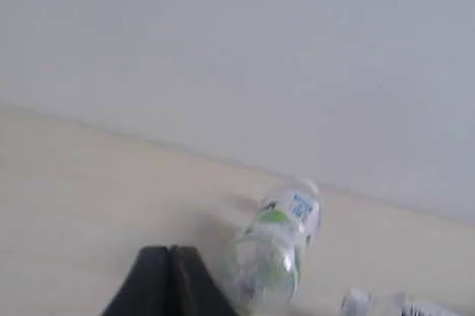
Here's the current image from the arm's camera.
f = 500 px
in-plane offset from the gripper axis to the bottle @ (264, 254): right 3.2 inches; down 6.4 inches
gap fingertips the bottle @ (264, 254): 12.9 inches
